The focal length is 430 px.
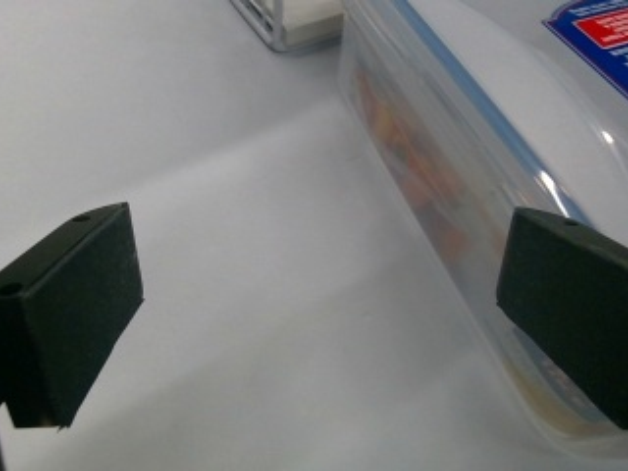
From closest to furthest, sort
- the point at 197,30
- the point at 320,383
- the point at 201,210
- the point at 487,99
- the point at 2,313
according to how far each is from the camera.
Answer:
the point at 2,313 → the point at 487,99 → the point at 320,383 → the point at 201,210 → the point at 197,30

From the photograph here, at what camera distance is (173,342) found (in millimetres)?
139

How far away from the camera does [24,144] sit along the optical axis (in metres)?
0.18

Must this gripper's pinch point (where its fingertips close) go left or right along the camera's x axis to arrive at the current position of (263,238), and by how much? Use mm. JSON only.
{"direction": "left", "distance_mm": 23}

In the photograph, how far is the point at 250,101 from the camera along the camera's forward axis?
0.660 feet

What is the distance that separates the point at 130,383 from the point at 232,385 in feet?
0.11

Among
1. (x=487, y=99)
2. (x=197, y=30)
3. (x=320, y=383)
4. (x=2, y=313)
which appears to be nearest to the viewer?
(x=2, y=313)

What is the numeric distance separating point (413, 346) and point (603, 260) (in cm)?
8.1

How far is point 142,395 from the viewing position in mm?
130

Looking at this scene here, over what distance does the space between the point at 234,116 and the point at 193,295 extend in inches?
3.52

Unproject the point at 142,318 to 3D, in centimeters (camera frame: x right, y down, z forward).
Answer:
(-5.9, 2.9, 14.3)

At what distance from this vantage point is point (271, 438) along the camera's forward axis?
0.13 metres

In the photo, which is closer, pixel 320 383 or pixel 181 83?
pixel 320 383

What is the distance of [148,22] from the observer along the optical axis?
0.23 metres

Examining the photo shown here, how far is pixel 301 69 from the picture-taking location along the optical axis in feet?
0.71

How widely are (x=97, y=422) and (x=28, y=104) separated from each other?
15.0 centimetres

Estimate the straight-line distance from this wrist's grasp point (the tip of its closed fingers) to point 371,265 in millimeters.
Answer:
51

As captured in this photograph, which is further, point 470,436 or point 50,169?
point 50,169

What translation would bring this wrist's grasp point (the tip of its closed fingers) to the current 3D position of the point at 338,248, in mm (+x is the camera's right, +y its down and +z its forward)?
(5, -2, 51)

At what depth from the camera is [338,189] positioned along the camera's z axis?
0.585 feet

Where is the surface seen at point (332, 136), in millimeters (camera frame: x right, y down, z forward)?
(8, -45, 193)

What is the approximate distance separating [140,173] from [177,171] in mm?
16

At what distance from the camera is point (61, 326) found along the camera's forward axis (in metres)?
0.07

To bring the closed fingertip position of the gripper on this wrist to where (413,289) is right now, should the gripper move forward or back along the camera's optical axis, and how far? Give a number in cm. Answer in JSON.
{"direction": "forward", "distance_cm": 4.4}

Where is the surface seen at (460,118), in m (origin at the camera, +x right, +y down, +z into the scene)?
(0.040, -0.033, 0.121)

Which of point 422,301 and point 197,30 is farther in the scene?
point 197,30

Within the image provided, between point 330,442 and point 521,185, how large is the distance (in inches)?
3.56
